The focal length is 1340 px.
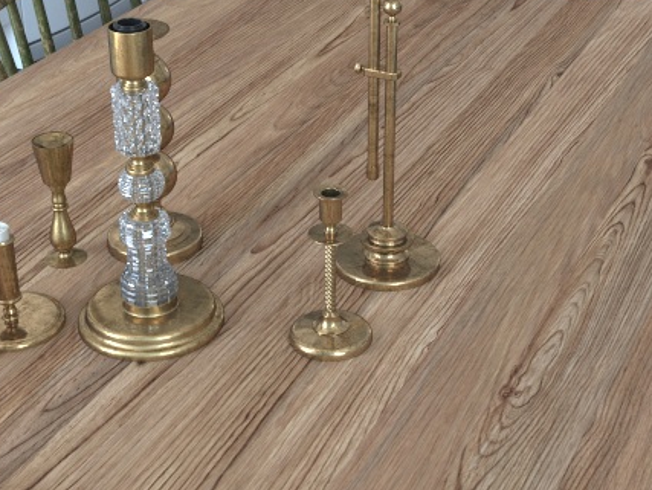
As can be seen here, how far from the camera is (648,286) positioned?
4.51ft

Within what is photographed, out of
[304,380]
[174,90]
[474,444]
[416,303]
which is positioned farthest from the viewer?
[174,90]

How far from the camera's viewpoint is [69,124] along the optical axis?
172 cm

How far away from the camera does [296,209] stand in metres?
1.53

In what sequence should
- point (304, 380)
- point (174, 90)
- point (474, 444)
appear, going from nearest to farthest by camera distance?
point (474, 444) < point (304, 380) < point (174, 90)

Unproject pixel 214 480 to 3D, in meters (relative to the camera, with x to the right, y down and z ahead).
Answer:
(-0.09, 0.19, 1.12)

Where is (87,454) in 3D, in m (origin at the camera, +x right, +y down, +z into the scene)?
(-0.20, 0.18, 1.16)

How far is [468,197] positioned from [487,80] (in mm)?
360

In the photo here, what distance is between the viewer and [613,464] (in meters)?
1.12

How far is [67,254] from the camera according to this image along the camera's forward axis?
56.4 inches

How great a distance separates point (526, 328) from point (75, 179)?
58 centimetres

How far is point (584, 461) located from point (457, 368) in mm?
172

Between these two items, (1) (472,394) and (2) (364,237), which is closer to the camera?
(1) (472,394)

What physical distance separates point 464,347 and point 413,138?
0.47 m

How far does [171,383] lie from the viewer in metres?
1.24

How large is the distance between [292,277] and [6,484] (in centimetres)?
39

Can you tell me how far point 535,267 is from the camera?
1412 millimetres

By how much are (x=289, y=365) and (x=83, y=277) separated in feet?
0.88

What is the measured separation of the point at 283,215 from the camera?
4.98 feet

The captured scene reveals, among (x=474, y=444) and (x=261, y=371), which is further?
(x=261, y=371)

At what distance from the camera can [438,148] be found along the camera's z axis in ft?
5.47

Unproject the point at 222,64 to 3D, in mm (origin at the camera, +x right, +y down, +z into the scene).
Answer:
(-144, -253, 1899)

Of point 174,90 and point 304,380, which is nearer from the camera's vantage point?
point 304,380
